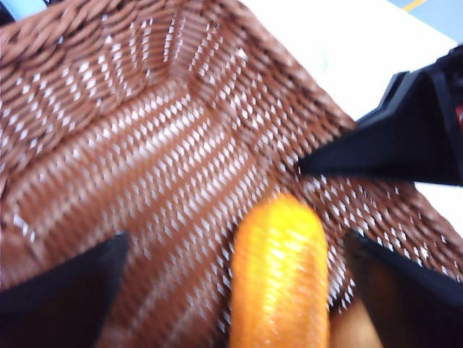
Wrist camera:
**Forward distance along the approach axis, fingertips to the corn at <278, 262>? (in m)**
Still 0.035 m.

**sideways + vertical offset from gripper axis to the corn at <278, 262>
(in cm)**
It's 2.3 cm to the right and 3.5 cm down.

